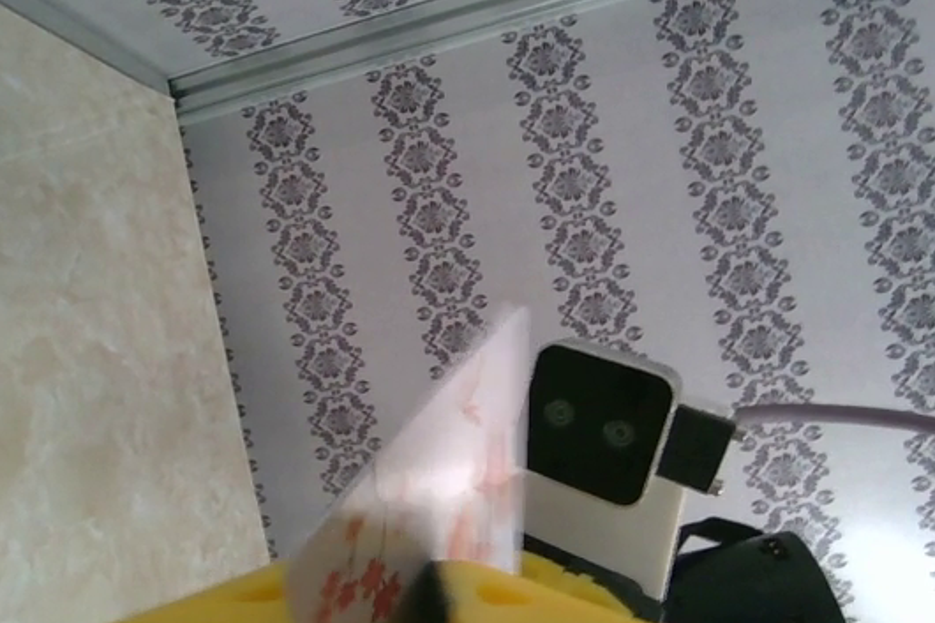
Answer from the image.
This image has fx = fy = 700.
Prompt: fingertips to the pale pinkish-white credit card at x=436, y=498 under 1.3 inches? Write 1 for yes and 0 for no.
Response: 1

